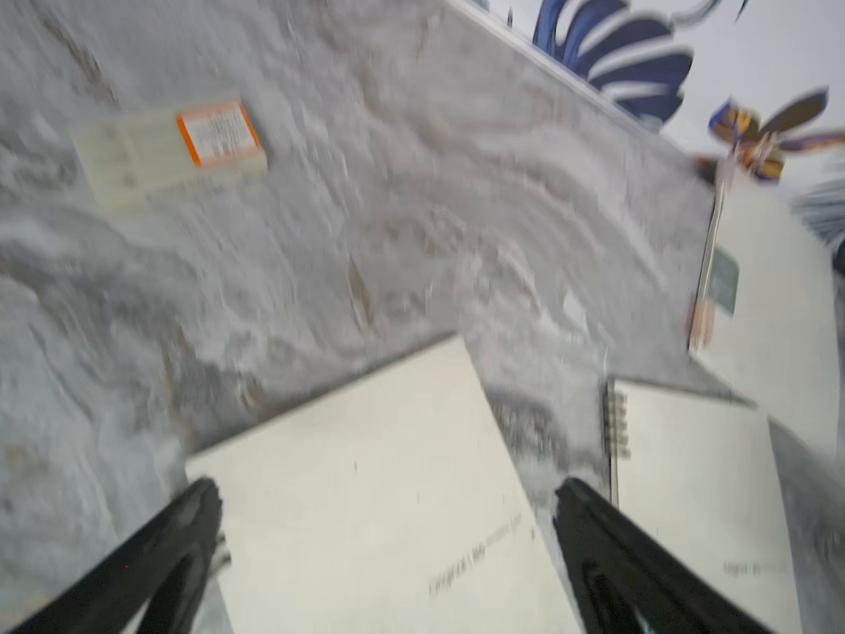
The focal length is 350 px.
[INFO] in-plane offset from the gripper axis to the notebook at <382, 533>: 0.2 inches left and 5.0 inches down
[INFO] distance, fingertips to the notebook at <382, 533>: 5.7 inches
